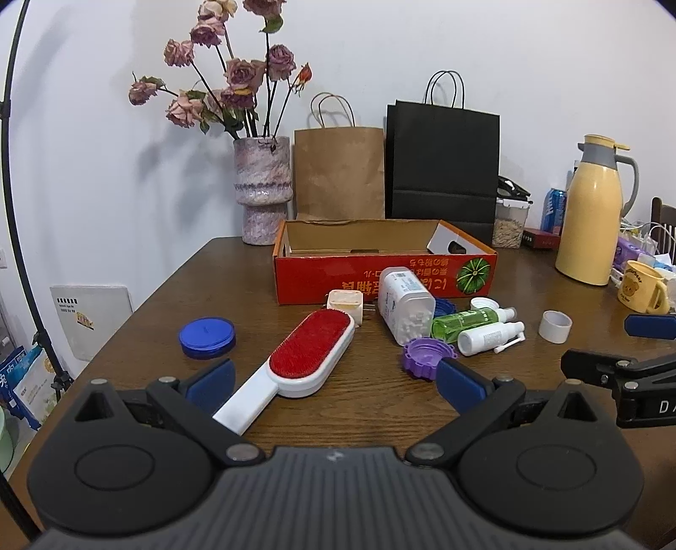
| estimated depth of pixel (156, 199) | 746 mm |
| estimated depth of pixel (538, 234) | 710 mm |
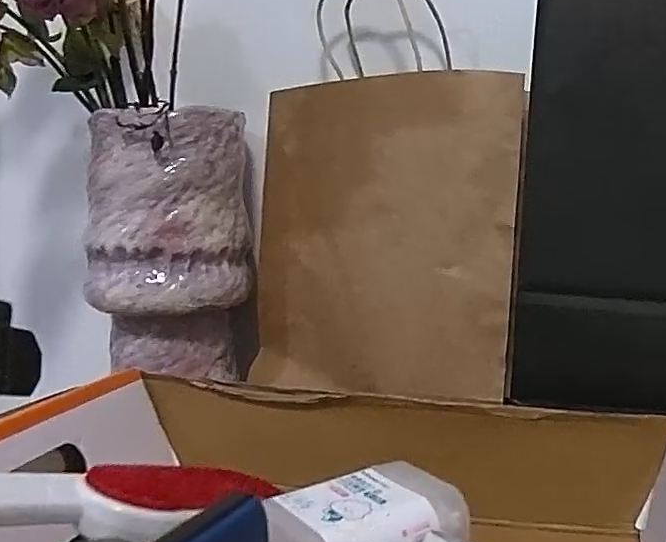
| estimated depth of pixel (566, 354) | 407 mm |
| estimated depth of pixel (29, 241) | 750 mm |
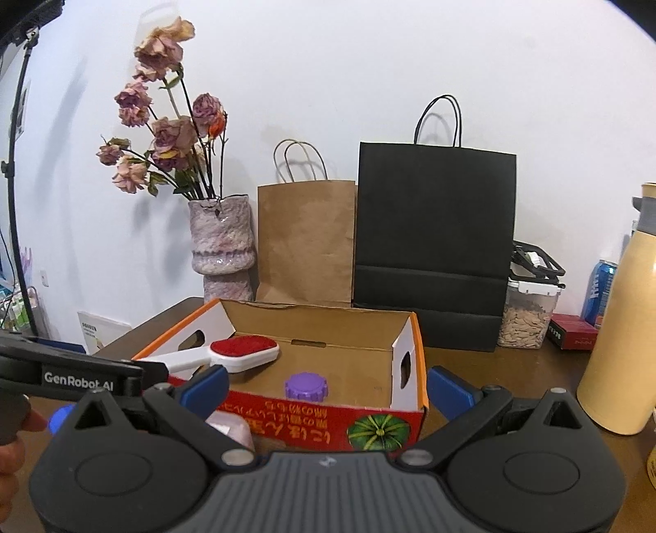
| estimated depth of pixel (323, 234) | 531 mm |
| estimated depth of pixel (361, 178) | 450 mm |
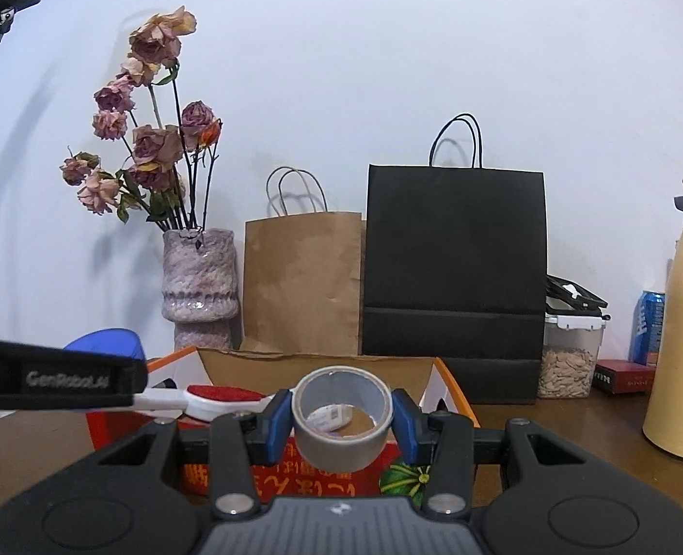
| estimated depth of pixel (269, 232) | 583 mm |
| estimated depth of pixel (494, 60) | 540 mm |
